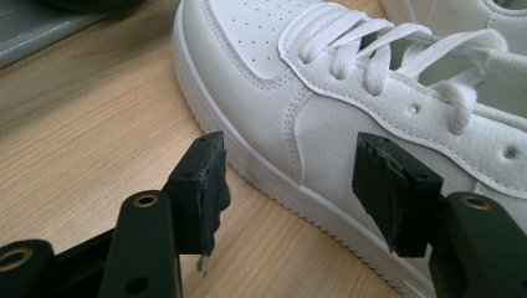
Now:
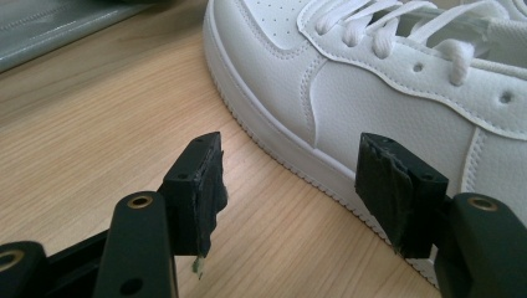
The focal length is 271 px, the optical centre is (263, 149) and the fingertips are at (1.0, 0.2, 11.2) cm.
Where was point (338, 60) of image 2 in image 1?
[326, 94]
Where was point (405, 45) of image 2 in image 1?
[400, 81]
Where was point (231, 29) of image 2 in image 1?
[204, 51]
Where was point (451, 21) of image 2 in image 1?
[448, 52]
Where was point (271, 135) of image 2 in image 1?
[253, 168]
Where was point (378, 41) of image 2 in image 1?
[370, 76]
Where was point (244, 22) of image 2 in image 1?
[218, 44]
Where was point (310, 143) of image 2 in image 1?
[295, 180]
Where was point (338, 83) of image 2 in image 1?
[326, 120]
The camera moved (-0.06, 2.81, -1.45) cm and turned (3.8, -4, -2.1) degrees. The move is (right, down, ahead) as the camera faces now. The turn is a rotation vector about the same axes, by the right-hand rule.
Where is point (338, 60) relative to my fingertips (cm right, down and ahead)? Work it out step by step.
Match in image 1: (326, 94)
Lens distortion: small
With the camera's turn undone = (326, 94) rotated by (-3.8, 4, 2.1) degrees = (347, 114)
Disparity in y = 114 - 60 = 54 px
Pixels from centre = 114 - 149 = -35 px
Depth = (focal length * move down - pixels from centre * move ahead) / disparity = (271 * 2.81 - (-35) * (-1.45)) / 54 = (761.51 - 50.75) / 54 = 710.76 / 54 = 13.2 cm
Right of the camera = (x - centre x) * depth / focal length = (338 - 263) * 13.2 / 271 = 3.7 cm
Down from the camera = (y - centre y) * depth / focal length = (60 - 149) * 13.2 / 271 = -4.3 cm
Offset = (right, down, depth) - fingertips = (3.7, -4.3, 13.2) - (1.0, 0.2, 11.2) = (2.7, -4.5, 2.0) cm
Between the fingers? no
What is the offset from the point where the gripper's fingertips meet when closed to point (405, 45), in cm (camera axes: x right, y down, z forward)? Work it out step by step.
Match in image 1: (400, 81)
Lens distortion: small
With the camera's turn undone = (400, 81) rotated by (-3.8, 4, 2.1) degrees = (425, 103)
Disparity in y = 103 - 45 = 58 px
Pixels from centre = 103 - 149 = -46 px
Depth = (focal length * move down - pixels from centre * move ahead) / disparity = (271 * 2.81 - (-46) * (-1.45)) / 58 = (761.51 - 66.7) / 58 = 694.81 / 58 = 12.0 cm
Right of the camera = (x - centre x) * depth / focal length = (405 - 263) * 12.0 / 271 = 6.3 cm
Down from the camera = (y - centre y) * depth / focal length = (45 - 149) * 12.0 / 271 = -4.6 cm
Offset = (right, down, depth) - fingertips = (6.3, -4.6, 12.0) - (1.0, 0.2, 11.2) = (5.3, -4.8, 0.8) cm
Between the fingers? no
